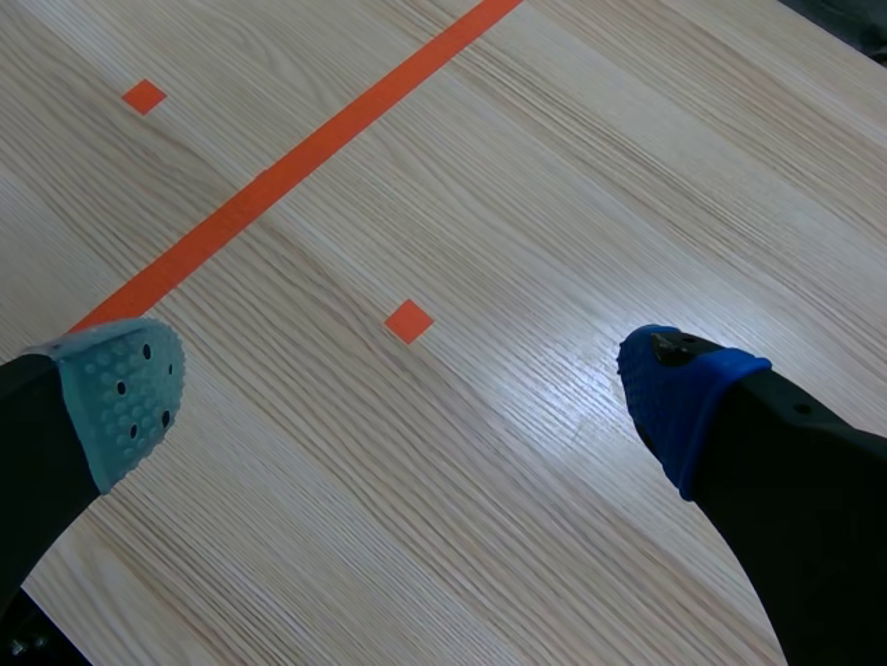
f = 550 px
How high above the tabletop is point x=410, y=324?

0.0 centimetres

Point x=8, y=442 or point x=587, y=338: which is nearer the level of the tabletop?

point x=587, y=338

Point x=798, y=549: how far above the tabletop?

21.3 centimetres

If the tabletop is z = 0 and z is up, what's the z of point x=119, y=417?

18.6 centimetres

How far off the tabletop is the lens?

28.5 centimetres

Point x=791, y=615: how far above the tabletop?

20.9 centimetres

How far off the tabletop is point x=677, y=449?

19.2 centimetres

